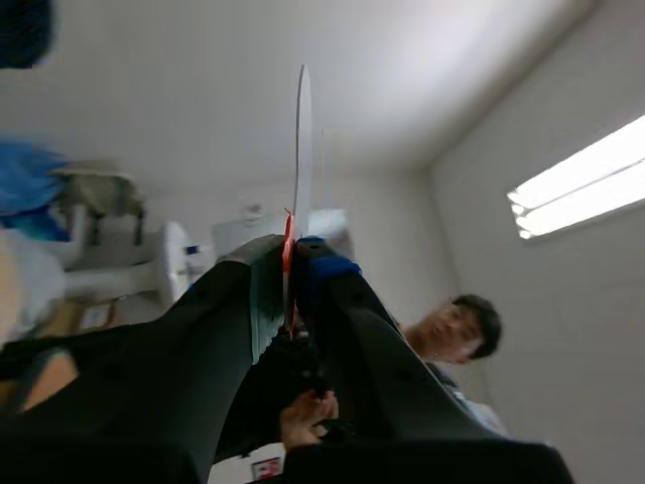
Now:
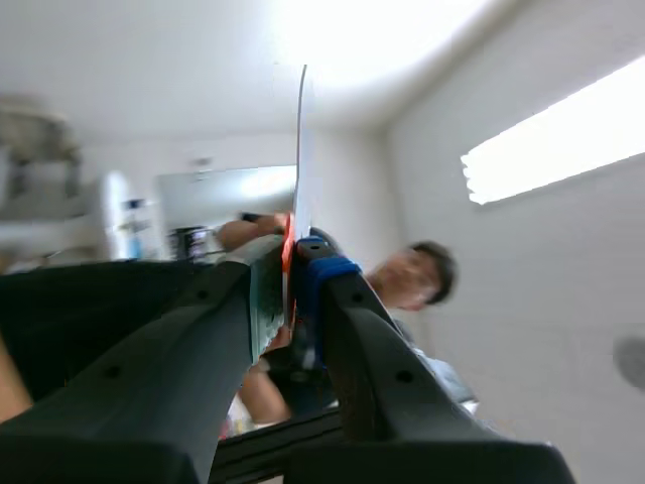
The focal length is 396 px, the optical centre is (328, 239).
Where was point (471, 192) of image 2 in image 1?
[520, 228]
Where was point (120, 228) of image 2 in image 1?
[178, 273]
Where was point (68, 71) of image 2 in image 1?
[137, 137]
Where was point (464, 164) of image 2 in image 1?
[511, 201]
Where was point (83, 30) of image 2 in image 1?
[151, 103]
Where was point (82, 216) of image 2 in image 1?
[146, 263]
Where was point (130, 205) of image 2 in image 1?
[187, 251]
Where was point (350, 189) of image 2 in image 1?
[395, 229]
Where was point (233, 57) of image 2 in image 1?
[279, 115]
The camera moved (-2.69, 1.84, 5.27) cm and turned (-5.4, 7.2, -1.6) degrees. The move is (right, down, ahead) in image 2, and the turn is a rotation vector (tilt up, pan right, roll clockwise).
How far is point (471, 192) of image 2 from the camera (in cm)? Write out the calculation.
In image 1: (520, 228)
Lens distortion: small
Corrected for the turn = (520, 228) rotated by (5.4, -7.2, 1.6) degrees = (463, 196)
Parallax in x = 463 - 471 = -8 px, too small to triangulate
Depth ≈ 197.9 cm
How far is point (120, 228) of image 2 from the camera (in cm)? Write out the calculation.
In image 1: (178, 273)
Lens distortion: small
Corrected for the turn = (178, 273) rotated by (5.4, -7.2, 1.6) degrees = (118, 231)
Parallax in y = 231 - 228 = 3 px, too small to triangulate
Depth ≈ 206.6 cm
